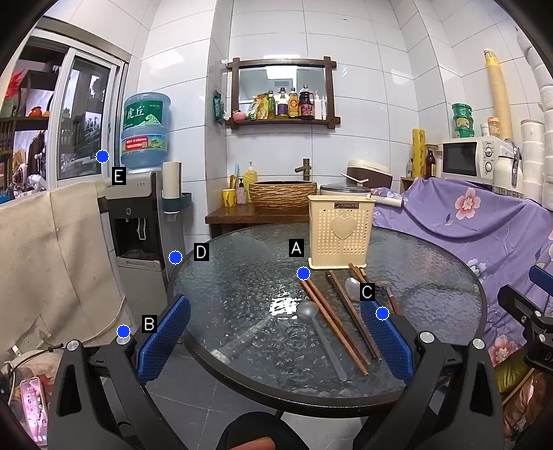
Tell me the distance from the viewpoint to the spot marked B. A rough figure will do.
35 inches
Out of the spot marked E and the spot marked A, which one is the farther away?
The spot marked E
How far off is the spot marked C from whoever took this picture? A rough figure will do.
3 inches
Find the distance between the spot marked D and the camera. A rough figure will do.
41 inches
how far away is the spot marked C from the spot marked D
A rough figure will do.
44 inches
